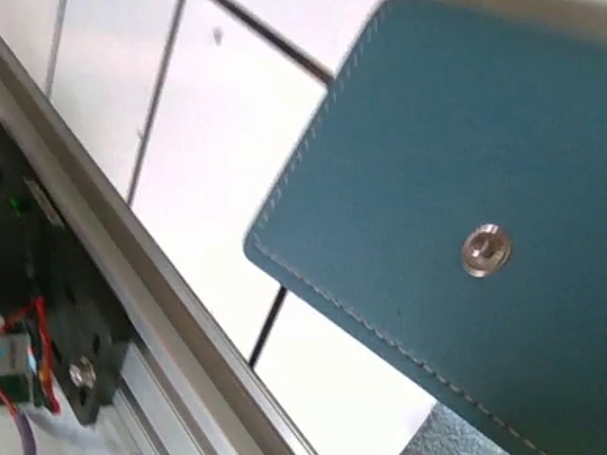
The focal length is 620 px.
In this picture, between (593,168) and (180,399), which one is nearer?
(593,168)

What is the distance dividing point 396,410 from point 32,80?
11.17 inches

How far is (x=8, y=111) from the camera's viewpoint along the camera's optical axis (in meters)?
0.375

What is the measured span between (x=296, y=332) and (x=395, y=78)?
9.5 centimetres

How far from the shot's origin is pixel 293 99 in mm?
191

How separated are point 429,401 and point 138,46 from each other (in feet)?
0.608

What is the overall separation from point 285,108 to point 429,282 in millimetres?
95

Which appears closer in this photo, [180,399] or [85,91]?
[180,399]

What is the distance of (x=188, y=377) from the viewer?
0.772 feet

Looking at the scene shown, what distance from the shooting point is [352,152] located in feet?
0.431

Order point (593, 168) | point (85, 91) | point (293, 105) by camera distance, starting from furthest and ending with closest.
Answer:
point (85, 91) → point (293, 105) → point (593, 168)

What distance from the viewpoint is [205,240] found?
0.758 ft

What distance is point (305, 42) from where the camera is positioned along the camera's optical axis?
0.185m

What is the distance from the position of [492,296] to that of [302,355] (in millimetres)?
95

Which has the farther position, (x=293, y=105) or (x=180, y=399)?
(x=180, y=399)

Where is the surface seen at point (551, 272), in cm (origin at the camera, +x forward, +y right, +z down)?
(10.3, 4.2, 0.8)

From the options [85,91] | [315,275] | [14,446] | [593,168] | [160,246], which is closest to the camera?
[593,168]

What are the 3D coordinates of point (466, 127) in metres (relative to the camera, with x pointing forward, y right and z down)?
(0.117, 0.031, -0.019)

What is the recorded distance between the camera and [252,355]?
8.42 inches

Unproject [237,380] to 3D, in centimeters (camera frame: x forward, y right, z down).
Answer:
(22.1, -2.4, 5.5)

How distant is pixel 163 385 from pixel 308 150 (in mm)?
155

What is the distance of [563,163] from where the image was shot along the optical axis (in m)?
0.105

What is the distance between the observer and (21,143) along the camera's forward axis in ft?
1.171
